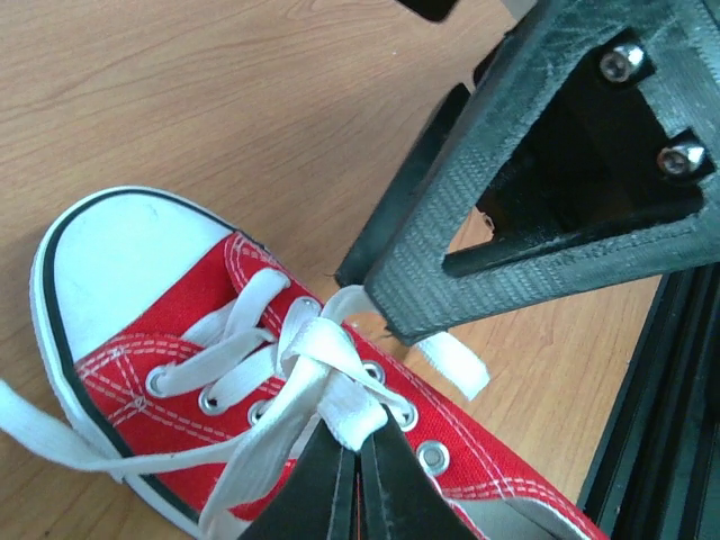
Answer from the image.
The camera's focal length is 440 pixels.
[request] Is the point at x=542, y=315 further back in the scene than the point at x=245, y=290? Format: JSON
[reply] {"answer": true}
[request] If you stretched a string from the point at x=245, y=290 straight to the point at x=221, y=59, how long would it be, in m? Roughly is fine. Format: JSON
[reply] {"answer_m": 0.19}
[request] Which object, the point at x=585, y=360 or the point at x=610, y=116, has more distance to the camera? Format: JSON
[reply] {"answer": "point at x=585, y=360"}
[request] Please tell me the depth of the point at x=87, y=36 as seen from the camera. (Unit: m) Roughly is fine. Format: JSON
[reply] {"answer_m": 0.24}
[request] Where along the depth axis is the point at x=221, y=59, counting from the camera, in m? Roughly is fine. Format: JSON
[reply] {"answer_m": 0.27}
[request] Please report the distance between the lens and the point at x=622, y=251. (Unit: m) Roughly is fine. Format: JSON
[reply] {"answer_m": 0.08}
